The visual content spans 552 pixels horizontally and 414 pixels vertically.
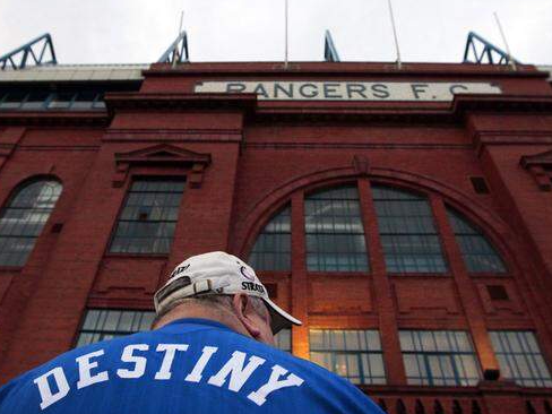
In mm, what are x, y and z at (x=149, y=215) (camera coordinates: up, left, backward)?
(-280, 4177, -13686)

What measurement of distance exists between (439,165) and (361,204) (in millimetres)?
3674

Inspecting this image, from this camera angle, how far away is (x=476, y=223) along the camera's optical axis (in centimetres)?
1372

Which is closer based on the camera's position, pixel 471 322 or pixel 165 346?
pixel 165 346

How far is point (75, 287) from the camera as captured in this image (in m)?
11.3

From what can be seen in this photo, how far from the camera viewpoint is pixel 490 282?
12032mm

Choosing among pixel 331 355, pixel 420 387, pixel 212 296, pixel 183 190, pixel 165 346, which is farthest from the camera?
pixel 183 190

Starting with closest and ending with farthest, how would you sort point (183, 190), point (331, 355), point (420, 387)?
1. point (420, 387)
2. point (331, 355)
3. point (183, 190)

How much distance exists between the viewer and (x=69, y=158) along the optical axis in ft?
54.0

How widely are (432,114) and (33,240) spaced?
1560 centimetres

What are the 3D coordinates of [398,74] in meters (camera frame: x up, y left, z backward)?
(6.20, -5.74, -18.74)

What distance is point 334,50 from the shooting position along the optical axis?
23.4 m

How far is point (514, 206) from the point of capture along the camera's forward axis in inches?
512

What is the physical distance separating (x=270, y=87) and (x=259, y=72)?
1.18 metres

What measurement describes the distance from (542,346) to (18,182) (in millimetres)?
18233

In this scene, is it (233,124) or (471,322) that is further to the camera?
(233,124)

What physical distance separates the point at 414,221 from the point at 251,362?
1366 centimetres

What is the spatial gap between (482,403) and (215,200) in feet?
29.9

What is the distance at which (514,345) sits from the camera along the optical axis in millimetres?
10736

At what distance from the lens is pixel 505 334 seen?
11.0 metres

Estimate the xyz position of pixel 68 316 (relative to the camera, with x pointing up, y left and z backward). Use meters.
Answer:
(-2.82, 5.35, -10.71)

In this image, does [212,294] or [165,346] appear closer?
[165,346]

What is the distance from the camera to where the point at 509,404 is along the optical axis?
8.43 metres
